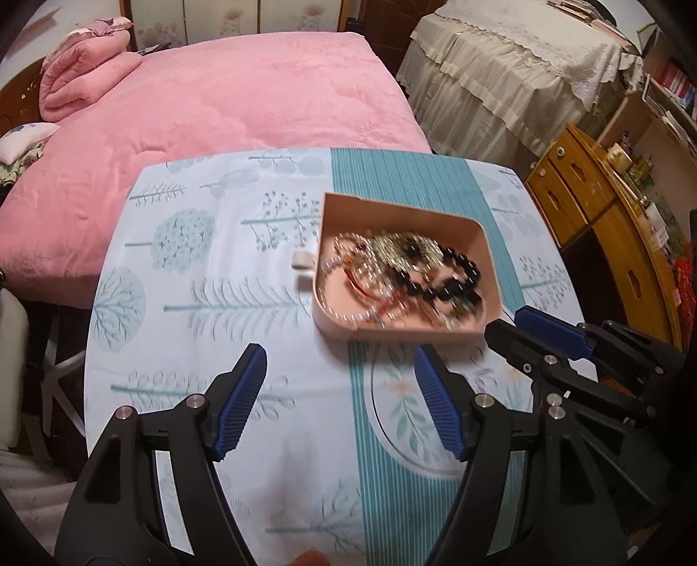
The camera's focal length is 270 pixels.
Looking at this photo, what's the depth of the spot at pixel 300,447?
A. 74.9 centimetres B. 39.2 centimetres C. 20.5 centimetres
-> C
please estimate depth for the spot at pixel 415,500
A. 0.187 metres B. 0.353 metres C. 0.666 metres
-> A
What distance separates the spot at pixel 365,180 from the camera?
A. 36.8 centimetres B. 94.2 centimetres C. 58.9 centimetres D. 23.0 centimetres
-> A
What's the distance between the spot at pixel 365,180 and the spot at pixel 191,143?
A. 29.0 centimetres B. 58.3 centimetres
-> B
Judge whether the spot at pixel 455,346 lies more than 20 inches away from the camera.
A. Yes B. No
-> B
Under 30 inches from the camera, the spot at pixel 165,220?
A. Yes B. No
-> A
